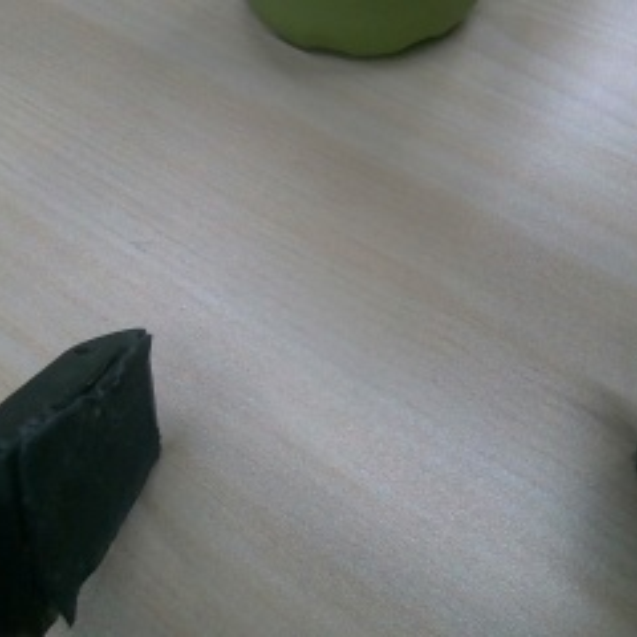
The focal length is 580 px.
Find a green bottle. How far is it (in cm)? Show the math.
Location: (354, 27)
Edges: (272, 27), (452, 27)
Size in pixels = 452 − 272 = 180 px
True size ≈ 4.6 cm
Depth = focal length × true size ÷ size in pixels = 580 × 4.6 ÷ 180 = 14.8 cm
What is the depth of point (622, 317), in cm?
11.5
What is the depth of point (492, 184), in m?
0.13
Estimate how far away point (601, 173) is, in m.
0.13
